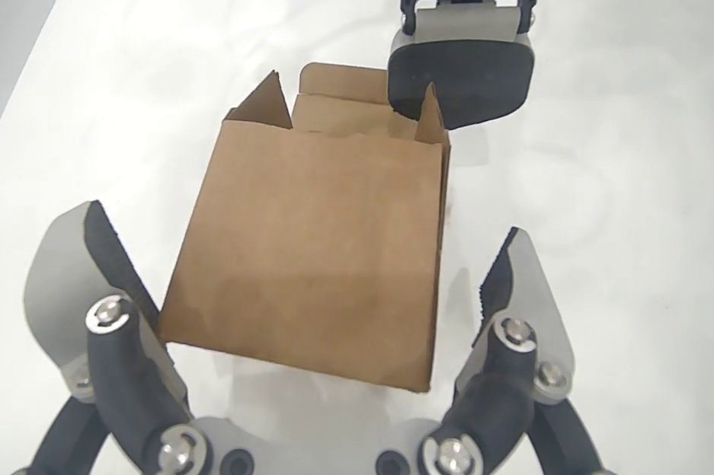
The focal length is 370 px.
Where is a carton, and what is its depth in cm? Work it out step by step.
Location: (317, 245)
Edges: (199, 190), (441, 240)
Apparent size = sqrt((441 - 199)**2 + (240 - 190)**2) = 247 px
Real size ~ 7.6 cm
Depth = focal length * real size / apparent size = 370 * 7.6 / 247 = 11.4 cm
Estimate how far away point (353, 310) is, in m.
0.098
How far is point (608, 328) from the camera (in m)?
0.168
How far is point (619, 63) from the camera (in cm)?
23.1
